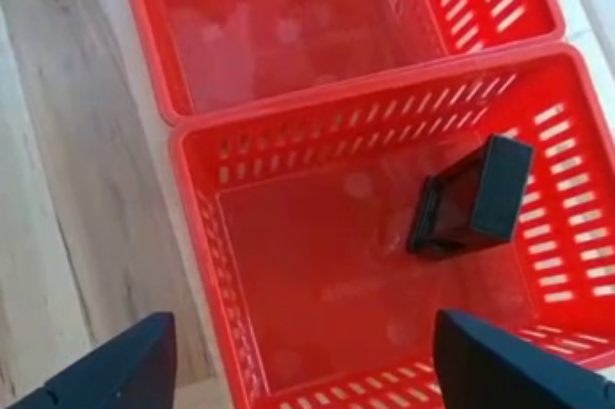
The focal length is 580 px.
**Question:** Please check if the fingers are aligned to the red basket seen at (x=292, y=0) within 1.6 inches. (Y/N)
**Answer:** N.

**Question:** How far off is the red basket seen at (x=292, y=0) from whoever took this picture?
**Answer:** ~10.5 inches.

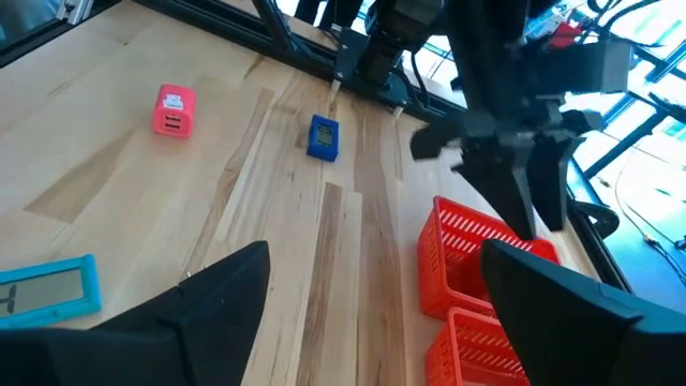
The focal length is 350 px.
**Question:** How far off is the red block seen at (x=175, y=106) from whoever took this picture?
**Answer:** ~12.8 inches.

